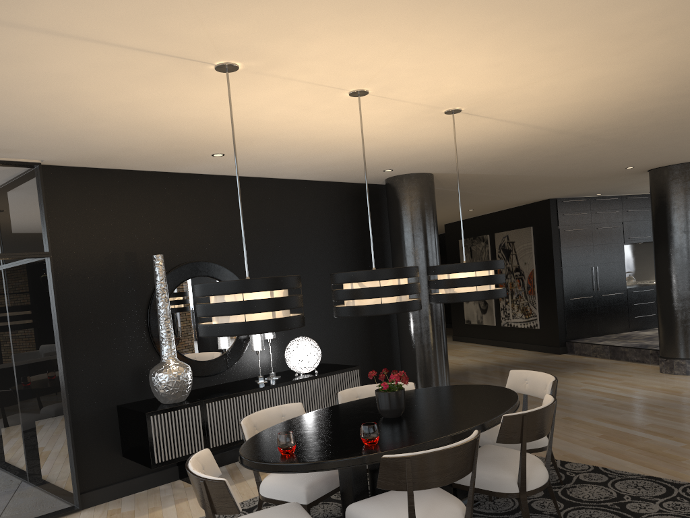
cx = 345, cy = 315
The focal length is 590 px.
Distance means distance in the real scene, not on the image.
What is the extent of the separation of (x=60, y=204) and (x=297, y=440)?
113 inches

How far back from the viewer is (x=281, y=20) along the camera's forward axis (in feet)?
8.19

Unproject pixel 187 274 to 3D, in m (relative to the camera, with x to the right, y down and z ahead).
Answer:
(-1.42, -0.37, 5.38)

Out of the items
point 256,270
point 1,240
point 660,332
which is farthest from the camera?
point 660,332

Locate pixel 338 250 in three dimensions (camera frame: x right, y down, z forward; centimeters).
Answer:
(-7, -73, 662)

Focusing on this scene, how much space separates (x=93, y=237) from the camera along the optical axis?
4862mm

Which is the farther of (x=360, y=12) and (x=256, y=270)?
(x=256, y=270)

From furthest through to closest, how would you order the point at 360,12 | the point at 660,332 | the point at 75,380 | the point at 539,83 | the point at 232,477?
the point at 660,332
the point at 232,477
the point at 75,380
the point at 539,83
the point at 360,12

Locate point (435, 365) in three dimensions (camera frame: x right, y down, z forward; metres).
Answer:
(1.02, 0.56, 6.66)

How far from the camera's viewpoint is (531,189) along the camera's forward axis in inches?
351

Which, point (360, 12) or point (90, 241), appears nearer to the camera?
point (360, 12)

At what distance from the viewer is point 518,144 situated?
5.47 m

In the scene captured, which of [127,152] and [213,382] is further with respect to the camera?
[213,382]

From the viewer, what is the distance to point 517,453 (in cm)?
379

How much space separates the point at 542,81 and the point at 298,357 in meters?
3.14

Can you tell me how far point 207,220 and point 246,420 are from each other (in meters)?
2.41

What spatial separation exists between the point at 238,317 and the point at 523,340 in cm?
949

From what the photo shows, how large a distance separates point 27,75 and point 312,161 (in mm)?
2866

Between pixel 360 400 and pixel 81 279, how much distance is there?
2466 millimetres

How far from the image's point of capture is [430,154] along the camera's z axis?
5570mm

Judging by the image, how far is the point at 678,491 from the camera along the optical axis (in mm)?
4017

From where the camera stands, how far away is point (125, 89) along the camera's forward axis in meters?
3.14

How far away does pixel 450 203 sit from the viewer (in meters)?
9.73
